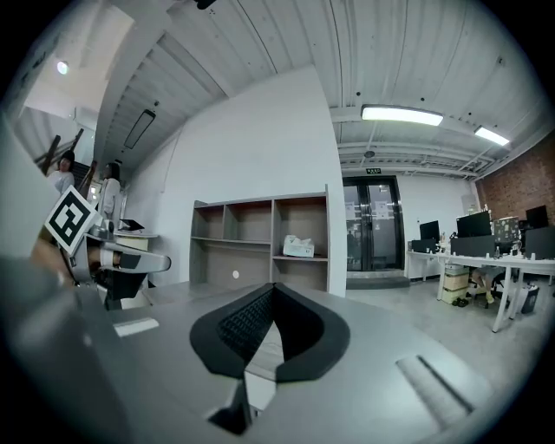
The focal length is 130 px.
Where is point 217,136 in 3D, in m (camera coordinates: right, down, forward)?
(-0.585, -0.814, 1.077)

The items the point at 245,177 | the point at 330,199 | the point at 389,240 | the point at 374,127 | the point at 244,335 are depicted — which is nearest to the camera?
the point at 244,335

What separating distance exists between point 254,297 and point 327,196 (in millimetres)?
536

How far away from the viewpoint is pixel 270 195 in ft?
2.539

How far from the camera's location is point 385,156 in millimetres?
2325

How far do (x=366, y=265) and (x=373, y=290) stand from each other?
0.692 meters

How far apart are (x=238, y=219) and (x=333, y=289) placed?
2.243ft

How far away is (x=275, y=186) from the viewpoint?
77.3cm

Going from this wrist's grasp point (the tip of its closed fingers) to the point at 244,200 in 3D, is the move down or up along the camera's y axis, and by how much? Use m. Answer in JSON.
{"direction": "up", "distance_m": 0.160}

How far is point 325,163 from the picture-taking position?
27.10 inches

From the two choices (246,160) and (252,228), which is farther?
(246,160)

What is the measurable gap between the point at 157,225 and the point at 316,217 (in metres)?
1.771

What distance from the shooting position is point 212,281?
85.2 centimetres

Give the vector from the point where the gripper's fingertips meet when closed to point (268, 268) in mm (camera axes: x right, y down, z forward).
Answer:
(-46, 221, 615)

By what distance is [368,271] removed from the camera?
262.4 centimetres

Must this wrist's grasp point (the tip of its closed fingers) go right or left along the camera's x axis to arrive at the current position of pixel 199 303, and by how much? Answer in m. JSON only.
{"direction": "left", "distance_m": 0.038}

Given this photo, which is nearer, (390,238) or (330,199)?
(330,199)

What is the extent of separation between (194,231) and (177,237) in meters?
0.445

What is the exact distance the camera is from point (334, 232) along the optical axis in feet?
2.031

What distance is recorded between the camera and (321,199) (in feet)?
1.957

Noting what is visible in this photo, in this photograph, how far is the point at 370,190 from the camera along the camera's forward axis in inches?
115.58

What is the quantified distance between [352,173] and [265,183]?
3.035 meters

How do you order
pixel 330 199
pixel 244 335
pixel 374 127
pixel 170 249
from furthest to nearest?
pixel 374 127, pixel 170 249, pixel 330 199, pixel 244 335

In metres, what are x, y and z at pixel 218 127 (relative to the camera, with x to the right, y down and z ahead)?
(-0.598, -0.954, 1.105)

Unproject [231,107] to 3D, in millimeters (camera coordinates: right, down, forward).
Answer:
(-494, -1227, 1112)

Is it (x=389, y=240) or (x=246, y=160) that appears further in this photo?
(x=389, y=240)

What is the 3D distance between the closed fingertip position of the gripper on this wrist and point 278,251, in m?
0.555
